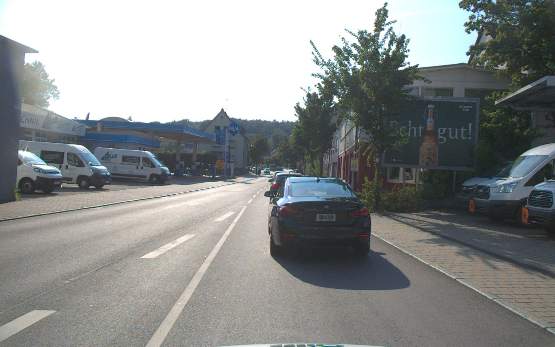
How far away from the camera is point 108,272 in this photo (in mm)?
6774

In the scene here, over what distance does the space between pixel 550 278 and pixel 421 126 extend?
505 inches

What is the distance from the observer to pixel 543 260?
8285 millimetres

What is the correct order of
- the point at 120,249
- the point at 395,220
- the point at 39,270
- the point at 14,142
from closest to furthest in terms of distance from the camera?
the point at 39,270 → the point at 120,249 → the point at 395,220 → the point at 14,142

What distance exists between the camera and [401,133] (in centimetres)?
1915

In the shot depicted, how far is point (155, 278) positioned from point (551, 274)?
5.83 m

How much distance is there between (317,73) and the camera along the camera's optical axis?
18501 millimetres

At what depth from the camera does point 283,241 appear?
736 centimetres

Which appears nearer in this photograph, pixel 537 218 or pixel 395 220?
pixel 537 218

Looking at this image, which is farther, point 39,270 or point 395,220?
point 395,220

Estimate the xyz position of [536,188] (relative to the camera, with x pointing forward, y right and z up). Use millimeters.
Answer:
(11413, 6232, -408)

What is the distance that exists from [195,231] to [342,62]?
8097 mm

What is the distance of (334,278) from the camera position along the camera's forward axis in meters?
6.73

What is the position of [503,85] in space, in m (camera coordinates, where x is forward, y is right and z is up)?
(24.74, 11.75, 4.29)

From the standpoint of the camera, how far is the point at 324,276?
7074 millimetres

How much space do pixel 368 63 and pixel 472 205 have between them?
634 centimetres

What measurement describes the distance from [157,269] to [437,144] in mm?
14762

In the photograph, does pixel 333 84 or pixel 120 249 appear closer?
pixel 120 249

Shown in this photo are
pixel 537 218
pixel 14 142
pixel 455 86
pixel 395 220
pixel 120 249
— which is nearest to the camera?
pixel 120 249

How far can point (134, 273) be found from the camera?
6738 millimetres

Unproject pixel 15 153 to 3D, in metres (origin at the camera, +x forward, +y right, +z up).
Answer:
(17.53, -10.02, 0.60)

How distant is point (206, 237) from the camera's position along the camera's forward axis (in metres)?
10.5

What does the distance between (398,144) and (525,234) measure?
8.23 meters
